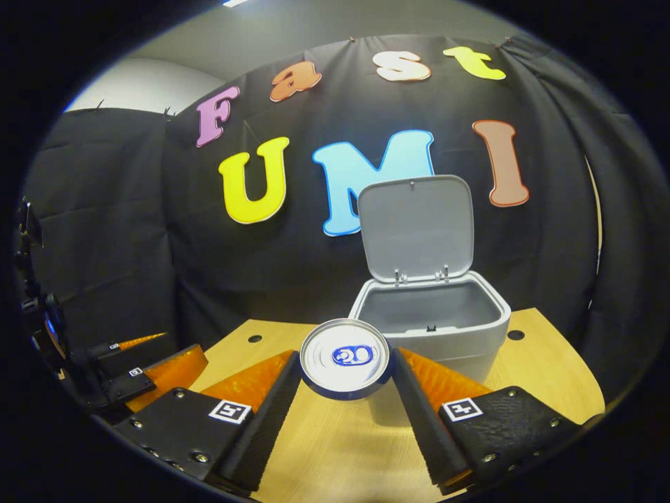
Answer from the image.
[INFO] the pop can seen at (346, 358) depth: 12.7 centimeters.
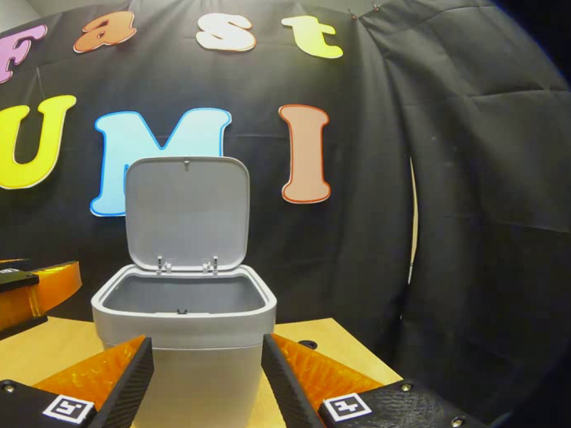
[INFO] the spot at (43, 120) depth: 42.9 centimeters.
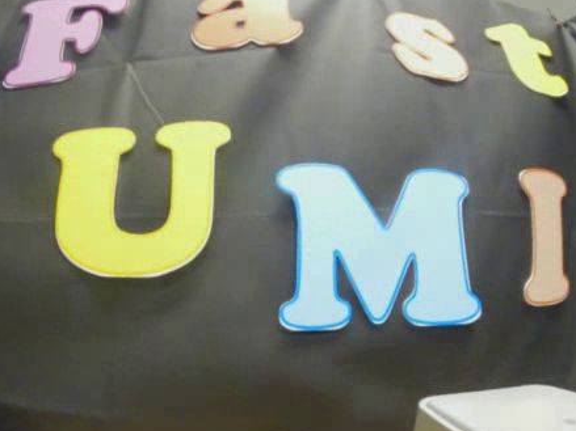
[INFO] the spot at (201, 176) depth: 62.0 centimeters.
